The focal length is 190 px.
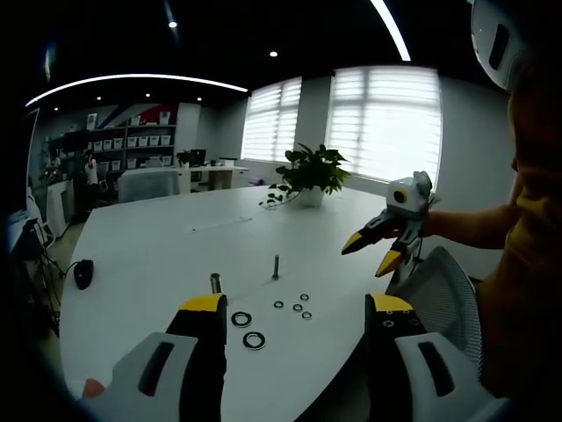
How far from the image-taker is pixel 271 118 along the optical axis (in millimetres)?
3599

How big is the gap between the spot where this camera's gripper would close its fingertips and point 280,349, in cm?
18.2

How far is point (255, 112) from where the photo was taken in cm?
391.9

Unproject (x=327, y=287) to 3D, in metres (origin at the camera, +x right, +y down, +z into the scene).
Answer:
(0.082, 0.161, 0.390)

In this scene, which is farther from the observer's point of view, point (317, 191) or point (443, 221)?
point (317, 191)

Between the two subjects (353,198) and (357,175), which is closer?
(353,198)

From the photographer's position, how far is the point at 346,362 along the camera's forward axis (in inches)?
8.09

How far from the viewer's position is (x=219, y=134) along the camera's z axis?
4.872 metres

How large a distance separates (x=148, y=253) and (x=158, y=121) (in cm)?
496.2

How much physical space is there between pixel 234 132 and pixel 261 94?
1.219 metres

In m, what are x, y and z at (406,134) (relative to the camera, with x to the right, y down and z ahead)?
(1.532, -1.076, 1.948)

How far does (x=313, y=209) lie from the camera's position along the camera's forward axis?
1.027 metres

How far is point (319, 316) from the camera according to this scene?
301mm

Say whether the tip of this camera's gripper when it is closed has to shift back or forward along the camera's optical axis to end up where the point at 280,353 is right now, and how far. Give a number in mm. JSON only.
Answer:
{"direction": "forward", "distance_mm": 104}

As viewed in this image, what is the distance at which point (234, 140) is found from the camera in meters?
4.430

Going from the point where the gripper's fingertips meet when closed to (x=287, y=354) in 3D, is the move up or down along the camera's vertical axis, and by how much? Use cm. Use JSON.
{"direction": "down", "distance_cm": 14.7}

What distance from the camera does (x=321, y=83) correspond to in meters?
2.597

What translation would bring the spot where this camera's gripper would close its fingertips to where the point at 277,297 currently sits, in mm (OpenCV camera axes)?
(-30, 104, 227)

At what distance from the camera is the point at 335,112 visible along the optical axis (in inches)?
102.38

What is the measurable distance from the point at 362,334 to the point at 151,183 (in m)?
1.353

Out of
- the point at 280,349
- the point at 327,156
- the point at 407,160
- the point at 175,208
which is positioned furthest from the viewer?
the point at 407,160

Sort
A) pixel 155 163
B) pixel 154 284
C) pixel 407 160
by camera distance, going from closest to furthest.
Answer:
pixel 154 284, pixel 407 160, pixel 155 163

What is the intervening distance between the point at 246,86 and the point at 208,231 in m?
4.725

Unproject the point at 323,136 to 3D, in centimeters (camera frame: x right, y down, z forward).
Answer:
(53.1, -125.8, 276.0)

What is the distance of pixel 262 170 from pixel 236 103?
7.527 ft

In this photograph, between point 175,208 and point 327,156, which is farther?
point 327,156

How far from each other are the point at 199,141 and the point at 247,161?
1.887 meters
